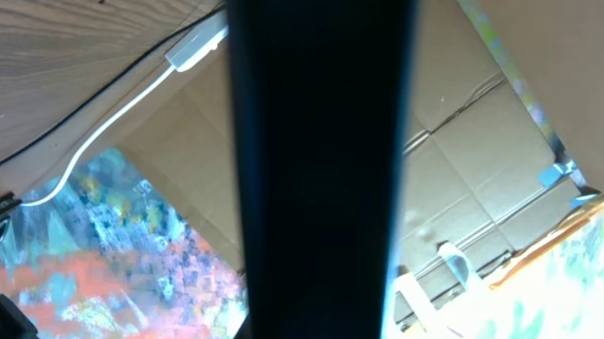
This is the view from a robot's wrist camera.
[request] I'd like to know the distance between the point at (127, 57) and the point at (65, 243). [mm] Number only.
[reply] 847
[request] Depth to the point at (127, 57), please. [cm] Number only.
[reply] 38
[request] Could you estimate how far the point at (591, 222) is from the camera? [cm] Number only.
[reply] 100
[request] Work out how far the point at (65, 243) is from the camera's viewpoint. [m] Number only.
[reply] 1.05
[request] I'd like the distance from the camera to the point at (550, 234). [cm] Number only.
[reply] 101
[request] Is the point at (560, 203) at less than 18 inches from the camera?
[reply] No.
